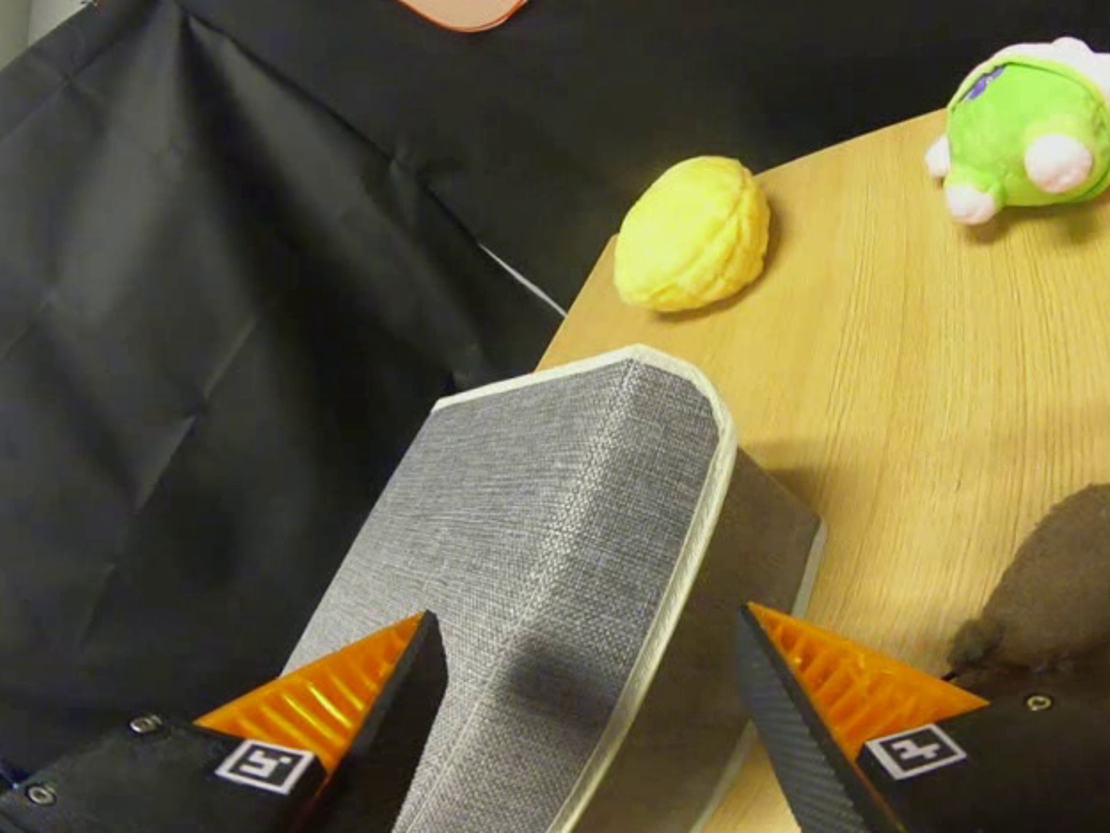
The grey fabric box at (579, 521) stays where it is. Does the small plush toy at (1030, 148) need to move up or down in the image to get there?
down
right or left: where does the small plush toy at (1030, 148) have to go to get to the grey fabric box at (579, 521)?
left
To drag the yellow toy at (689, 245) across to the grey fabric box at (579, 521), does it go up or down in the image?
down
